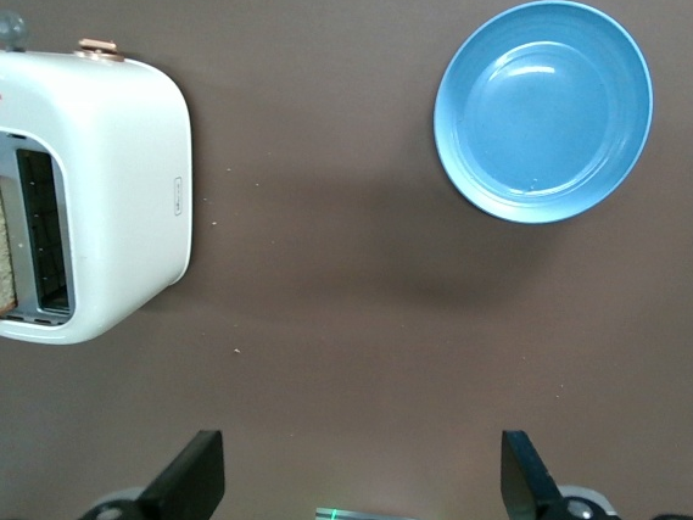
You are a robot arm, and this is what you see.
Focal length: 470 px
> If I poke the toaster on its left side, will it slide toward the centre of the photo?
Yes
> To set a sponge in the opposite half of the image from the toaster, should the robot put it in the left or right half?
Right
